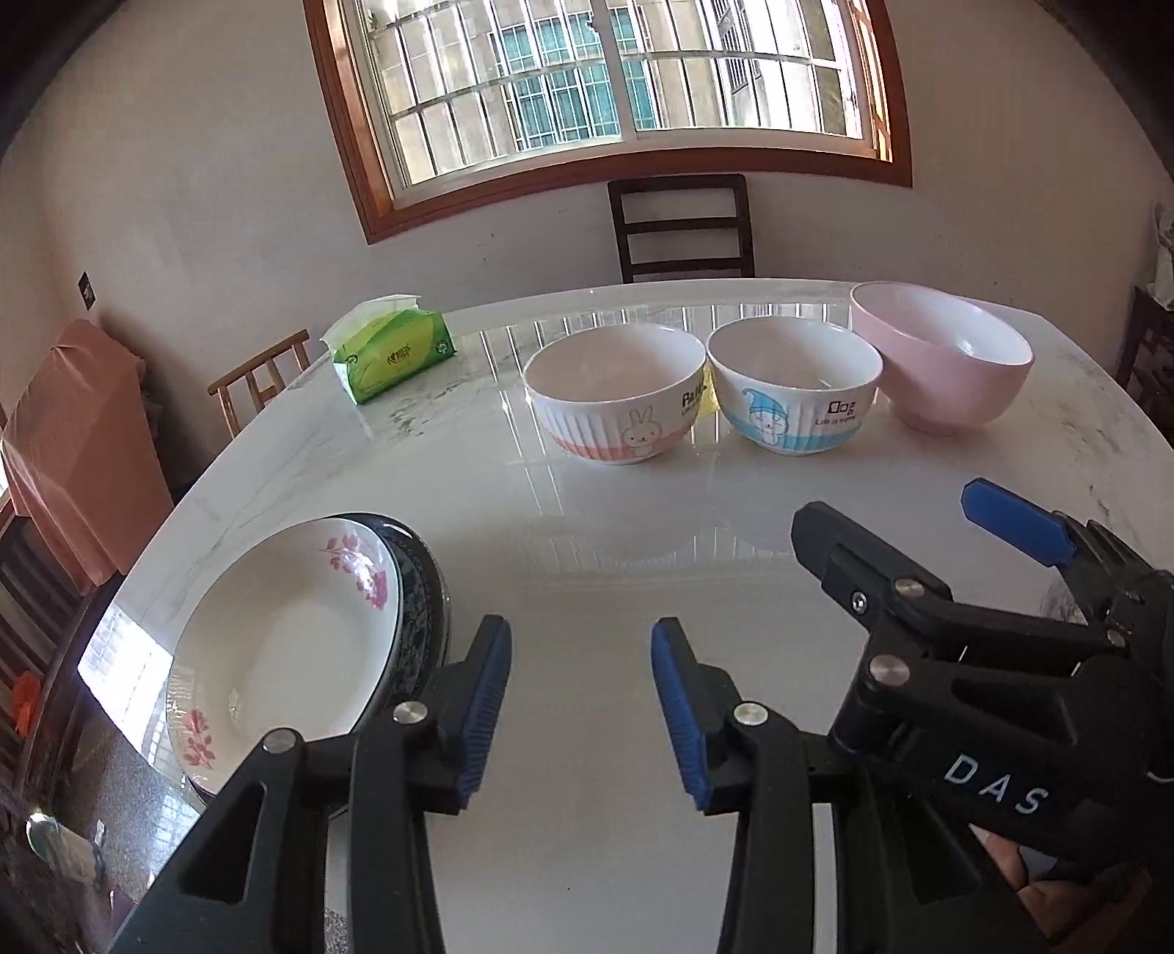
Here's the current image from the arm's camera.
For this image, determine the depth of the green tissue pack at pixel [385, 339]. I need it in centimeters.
about 44.3 cm

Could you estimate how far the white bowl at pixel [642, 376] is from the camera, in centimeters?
about 30.9 cm

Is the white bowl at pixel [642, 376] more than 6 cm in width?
yes

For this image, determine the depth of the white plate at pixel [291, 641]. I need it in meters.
about 0.210 m

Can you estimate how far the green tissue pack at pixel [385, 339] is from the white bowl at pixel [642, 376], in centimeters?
about 30.6 cm

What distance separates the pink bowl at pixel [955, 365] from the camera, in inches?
about 7.2 in

